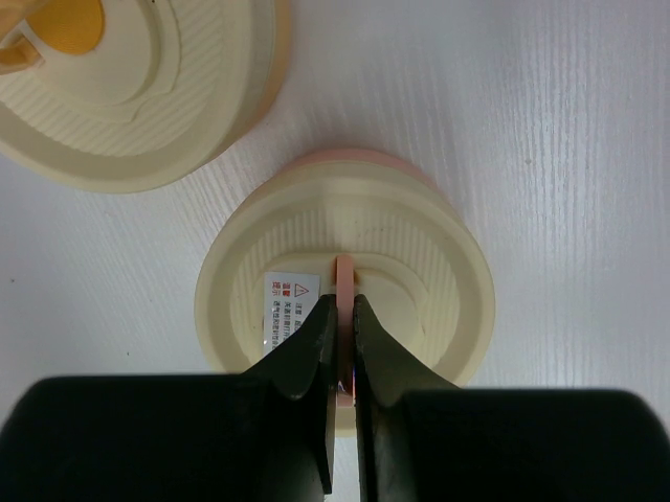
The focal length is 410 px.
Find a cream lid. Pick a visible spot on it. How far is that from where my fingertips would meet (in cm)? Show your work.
Where the fingertips would meet: pixel (342, 304), depth ≈ 14.9 cm
Cream lid: pixel (419, 251), depth ≈ 14.8 cm
Ahead = object depth − fingertip depth = 14.8 − 14.9 = -0.1 cm
Right of the fingertips ≈ 2.8 cm
Down from the fingertips ≈ -1.9 cm
Distance = √(ahead² + right² + down²) = √((-0.1)² + 2.8² + (-1.9)²) = 3.4 cm
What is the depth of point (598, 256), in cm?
20.5
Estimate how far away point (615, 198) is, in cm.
19.2
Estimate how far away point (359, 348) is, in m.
0.09
